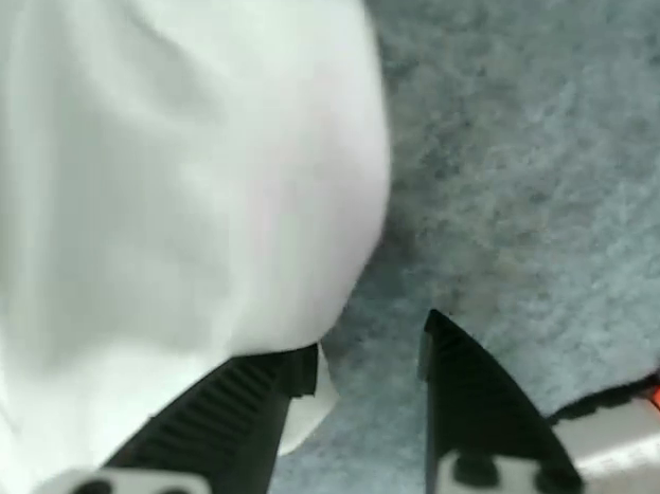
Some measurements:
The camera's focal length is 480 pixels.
Q: Tell me the distance from the viewpoint to the spot at pixel column 630, row 65. Measure in cm. Tell me briefly.
A: Close to 9.3 cm.
Q: Distance from the spot at pixel column 584, row 439 to the spot at pixel column 573, row 367? Measure in cm. Tell me briefly.
A: approx 3.7 cm
Q: I'd like the distance from the camera to the spot at pixel column 234, row 455. Measure in cm. Tell me briefly.
A: Looks like 10.3 cm.
Q: What's the range from the camera to the spot at pixel column 573, row 367? Measure in cm. Answer in a sentence.
A: The depth is 15.2 cm.
Q: How far away does the spot at pixel column 584, row 439 sit from the point where this was shot? Measure in cm. Answer in a sentence.
A: The spot at pixel column 584, row 439 sits about 17.0 cm away.
Q: What distance separates the spot at pixel column 484, row 407 from the camera? Measure in cm. Answer in a sentence.
A: I'd say 11.2 cm.
Q: Quick one: the spot at pixel column 402, row 139 or the spot at pixel column 583, row 349, which is farther out from the camera? Answer in a sentence.
A: It would be the spot at pixel column 583, row 349.
